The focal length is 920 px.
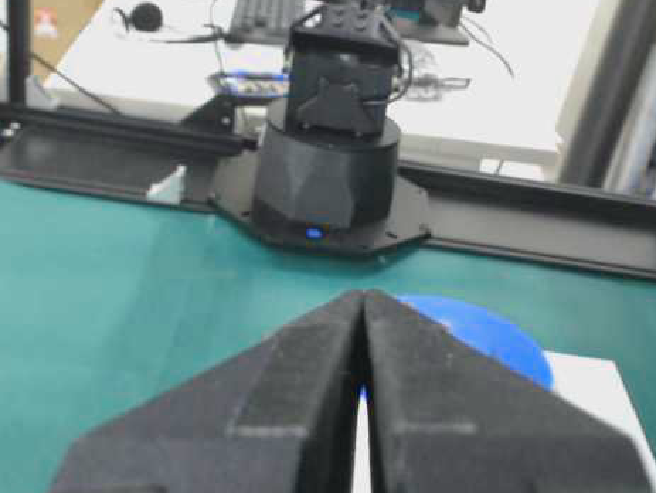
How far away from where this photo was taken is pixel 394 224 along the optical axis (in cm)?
75.5

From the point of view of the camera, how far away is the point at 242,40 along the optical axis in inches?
46.89

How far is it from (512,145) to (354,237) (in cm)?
37.7

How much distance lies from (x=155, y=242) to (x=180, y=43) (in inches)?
20.95

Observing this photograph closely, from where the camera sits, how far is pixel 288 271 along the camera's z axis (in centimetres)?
69.5

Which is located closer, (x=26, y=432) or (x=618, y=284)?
(x=26, y=432)

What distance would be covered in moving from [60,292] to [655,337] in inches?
17.19

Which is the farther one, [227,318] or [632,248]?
[632,248]

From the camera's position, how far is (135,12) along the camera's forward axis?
119.2 cm

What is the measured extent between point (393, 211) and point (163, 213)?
0.620 feet

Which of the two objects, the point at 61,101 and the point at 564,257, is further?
the point at 61,101

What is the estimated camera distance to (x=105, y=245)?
70.3 cm

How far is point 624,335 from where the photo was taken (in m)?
0.686

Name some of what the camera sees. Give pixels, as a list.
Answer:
- large gear (496, 336)

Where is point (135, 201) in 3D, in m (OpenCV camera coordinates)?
(-0.158, -0.036, 0.766)

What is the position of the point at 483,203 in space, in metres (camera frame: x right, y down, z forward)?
(0.146, -0.040, 0.860)

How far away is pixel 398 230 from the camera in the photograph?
2.448 feet

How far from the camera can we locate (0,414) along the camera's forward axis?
525mm
